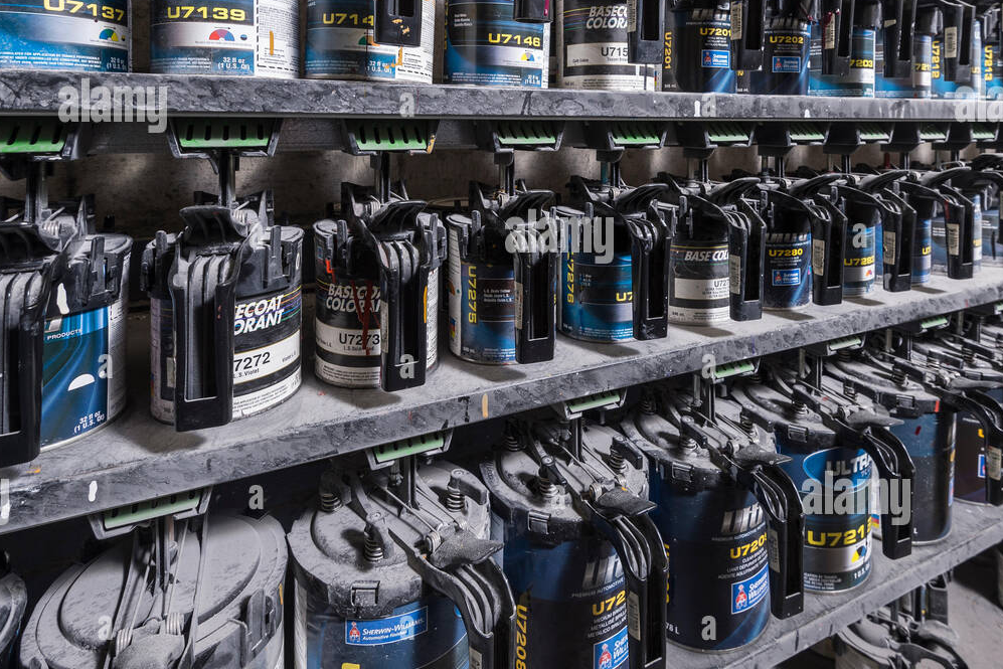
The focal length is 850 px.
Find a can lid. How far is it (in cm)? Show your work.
Position in the image: (218, 617)
Edges: (22, 641), (286, 567)
Size in pixels = sqrt((286 - 22)^2 + (641 - 567)^2) = 274 px
Real size: about 17.6 cm
Depth = focal length * real size / size in pixels = 850 * 17.6 / 274 = 54.6 cm
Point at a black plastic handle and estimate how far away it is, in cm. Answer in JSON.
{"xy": [4, 361], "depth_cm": 42.7}
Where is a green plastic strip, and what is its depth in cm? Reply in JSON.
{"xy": [6, 137], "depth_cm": 46.8}
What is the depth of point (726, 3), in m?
0.712
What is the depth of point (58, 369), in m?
0.468
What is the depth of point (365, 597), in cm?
55.0
